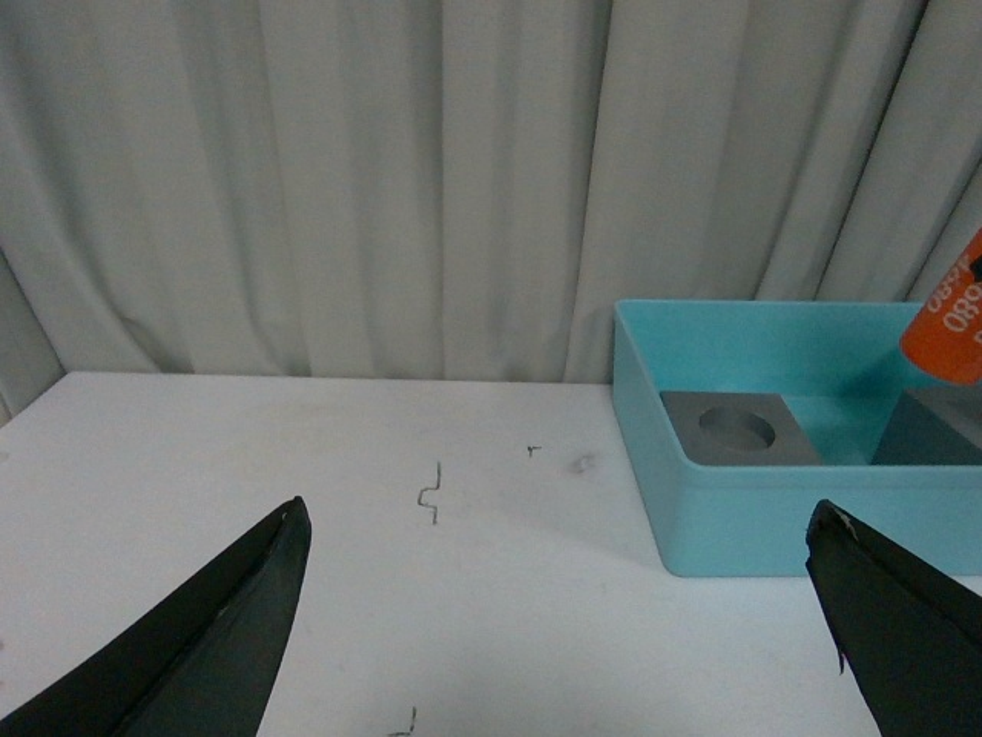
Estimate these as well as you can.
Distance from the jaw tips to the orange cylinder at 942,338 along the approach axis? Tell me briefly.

Roughly 23.9 centimeters.

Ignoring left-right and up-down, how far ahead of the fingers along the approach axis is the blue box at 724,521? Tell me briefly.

About 20.7 centimeters.

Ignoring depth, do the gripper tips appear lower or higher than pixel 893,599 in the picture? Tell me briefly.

The gripper tips are higher in the picture.

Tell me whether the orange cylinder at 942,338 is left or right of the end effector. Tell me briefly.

Hmm, right.

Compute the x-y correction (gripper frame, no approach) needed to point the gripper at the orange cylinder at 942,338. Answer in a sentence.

It's 25.4 centimeters right and 8.7 centimeters down in the gripper's frame.

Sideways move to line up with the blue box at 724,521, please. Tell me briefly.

That's 13.7 centimeters right.

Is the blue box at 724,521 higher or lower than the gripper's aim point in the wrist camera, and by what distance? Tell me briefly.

19.8 centimeters down.

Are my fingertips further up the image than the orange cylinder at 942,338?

No.

